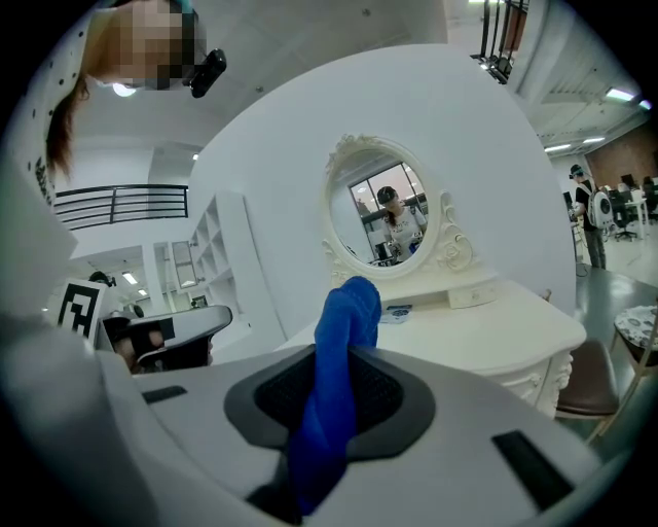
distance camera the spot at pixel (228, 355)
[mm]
834

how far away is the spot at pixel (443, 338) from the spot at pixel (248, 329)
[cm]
125.7

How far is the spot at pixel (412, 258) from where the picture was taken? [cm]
61.3

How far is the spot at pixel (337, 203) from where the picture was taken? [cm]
78.5

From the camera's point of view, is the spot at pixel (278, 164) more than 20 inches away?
Yep.

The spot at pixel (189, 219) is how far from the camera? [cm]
197.2

